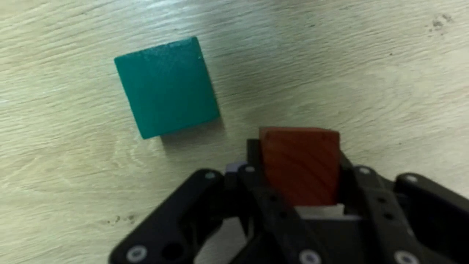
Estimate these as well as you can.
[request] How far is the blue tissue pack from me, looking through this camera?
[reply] blue tissue pack not visible
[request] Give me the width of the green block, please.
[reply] 4.9 centimetres
